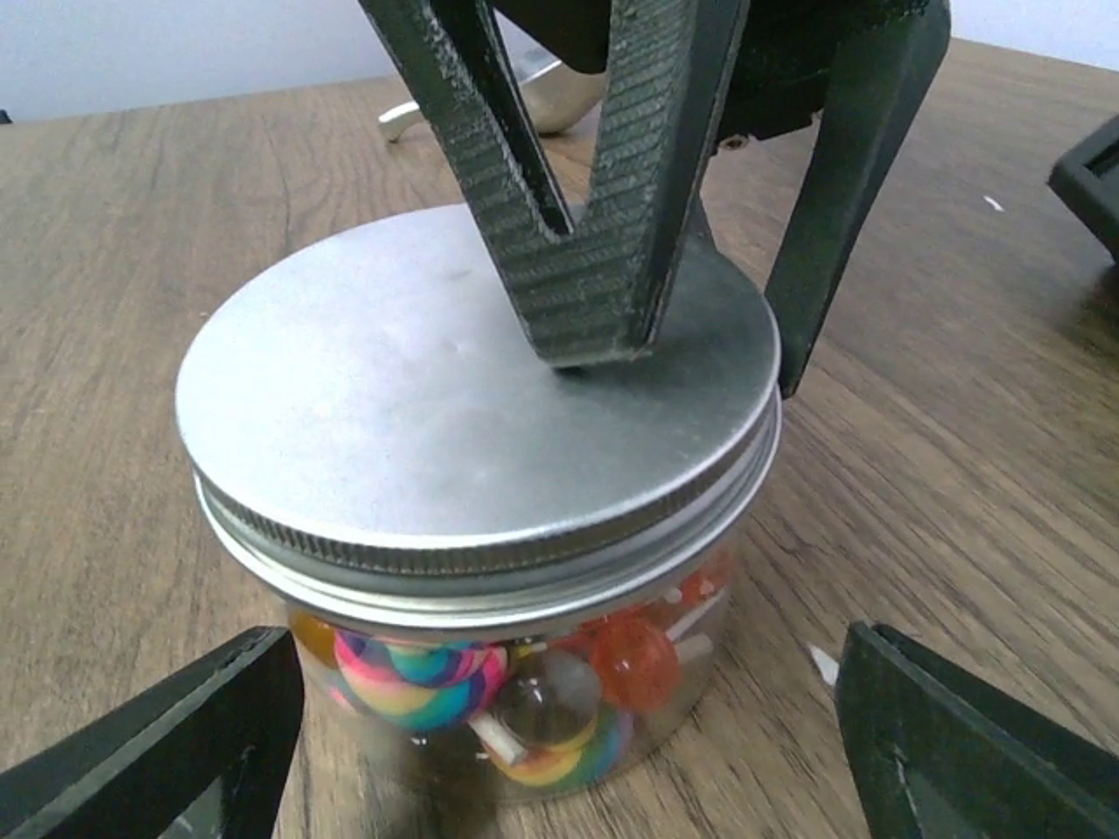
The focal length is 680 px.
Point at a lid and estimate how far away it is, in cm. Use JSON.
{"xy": [403, 471], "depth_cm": 7.3}
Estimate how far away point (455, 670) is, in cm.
8.2
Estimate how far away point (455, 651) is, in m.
0.078
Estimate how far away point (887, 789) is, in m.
0.081
